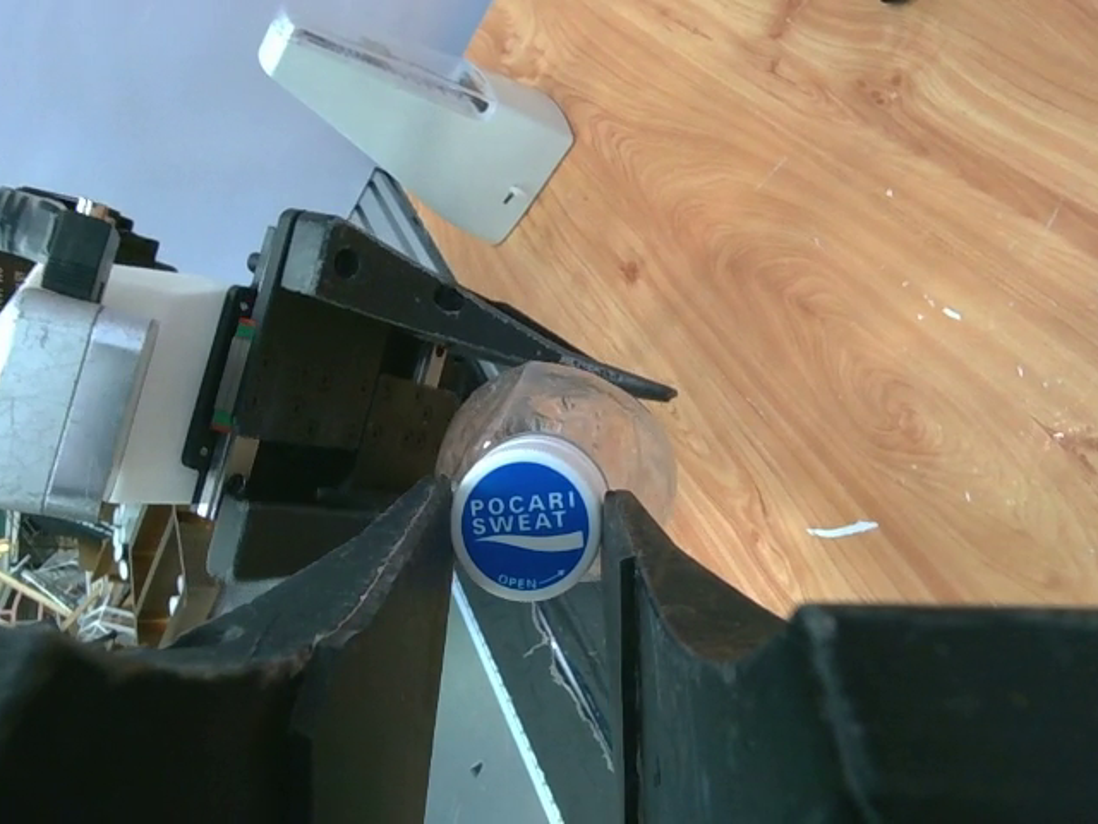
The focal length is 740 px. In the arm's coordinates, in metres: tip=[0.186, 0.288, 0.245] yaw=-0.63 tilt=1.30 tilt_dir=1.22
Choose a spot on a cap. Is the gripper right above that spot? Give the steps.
Cap: pixel (530, 490)
Spot straight below the gripper: (937, 570)
Offset right in the image: about 0.013 m (measured in the arm's xy plane; from this camera angle, the point appears left of the landing spot)
Offset up in the image: about -0.002 m
Image right, in the arm's axes = (cos(yaw), sin(yaw)) = (cos(-0.63), sin(-0.63)) = (0.808, -0.589)
Image up, in the arm's axes = (-sin(yaw), cos(yaw)) = (0.589, 0.808)
Move = offset right * image right + offset up * image up = 0.013 * (0.808, -0.589) + (-0.002) * (0.589, 0.808) = (0.009, -0.009) m
Goal = tip + move = (0.186, 0.288) + (0.009, -0.009) = (0.195, 0.279) m
Distance to move = sqrt(0.009^2 + (-0.009)^2) = 0.013 m
Lined up (within 0.02 m)? 0.013 < 0.02, so yes
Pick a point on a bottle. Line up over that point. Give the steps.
Bottle: pixel (551, 438)
Spot straight below the gripper: (937, 570)
Offset right in the image: about 0.015 m (measured in the arm's xy plane; from this camera angle, the point appears left of the landing spot)
Offset up in the image: about 0.008 m
Image right, in the arm's axes = (cos(yaw), sin(yaw)) = (cos(-0.63), sin(-0.63)) = (0.808, -0.589)
Image up, in the arm's axes = (-sin(yaw), cos(yaw)) = (0.589, 0.808)
Move = offset right * image right + offset up * image up = 0.015 * (0.808, -0.589) + 0.008 * (0.589, 0.808) = (0.017, -0.002) m
Goal = tip + move = (0.186, 0.288) + (0.017, -0.002) = (0.203, 0.286) m
Distance to move = sqrt(0.017^2 + (-0.002)^2) = 0.017 m
Lined up to begin with (within 0.02 m)? 0.017 < 0.02, so yes
